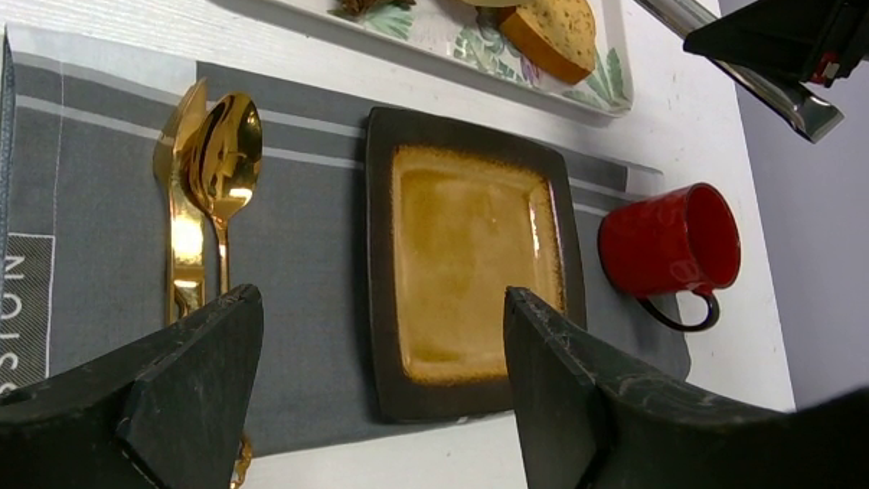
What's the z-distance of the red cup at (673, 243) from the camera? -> 450mm
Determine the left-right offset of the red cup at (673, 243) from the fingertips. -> right by 222mm
